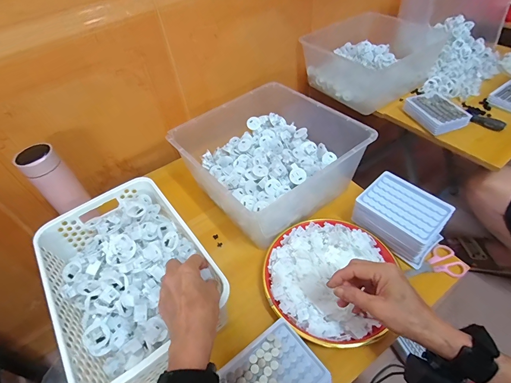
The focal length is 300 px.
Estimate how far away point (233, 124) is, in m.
0.565
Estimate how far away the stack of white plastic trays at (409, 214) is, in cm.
53.5
